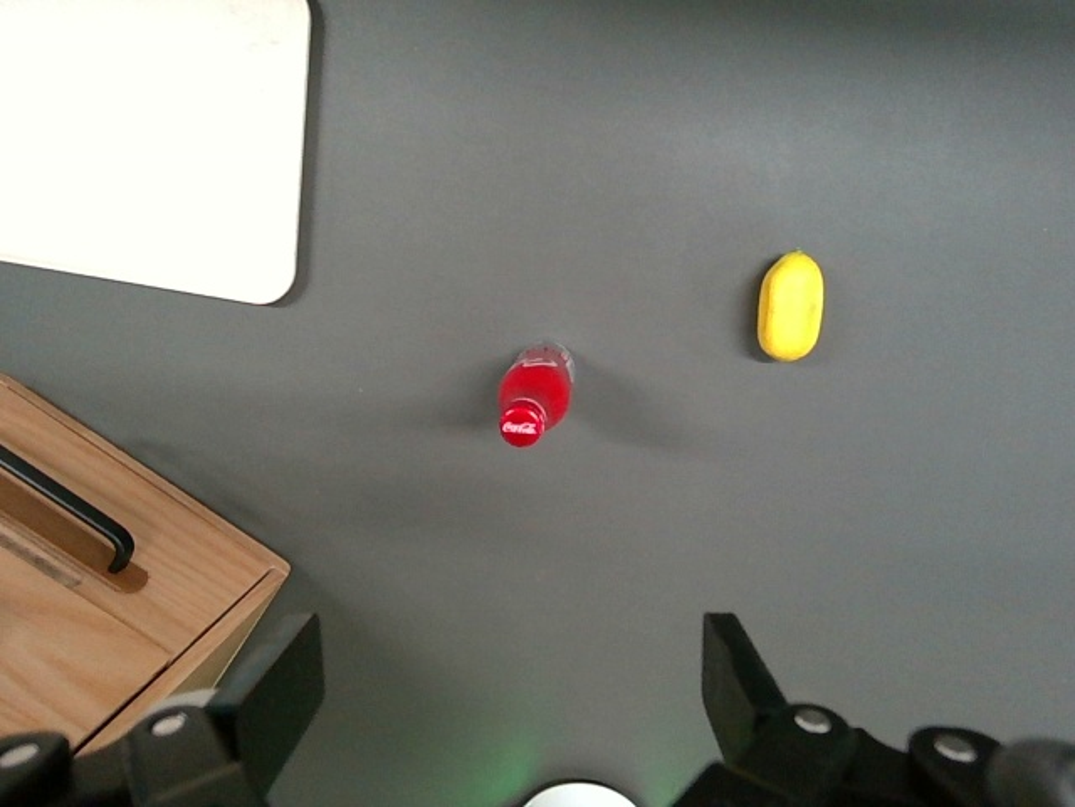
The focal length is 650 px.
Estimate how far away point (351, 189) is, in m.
0.551
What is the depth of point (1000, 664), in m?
0.621
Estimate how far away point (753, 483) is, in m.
0.592
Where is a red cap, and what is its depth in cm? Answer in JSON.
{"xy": [524, 419], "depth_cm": 39.9}
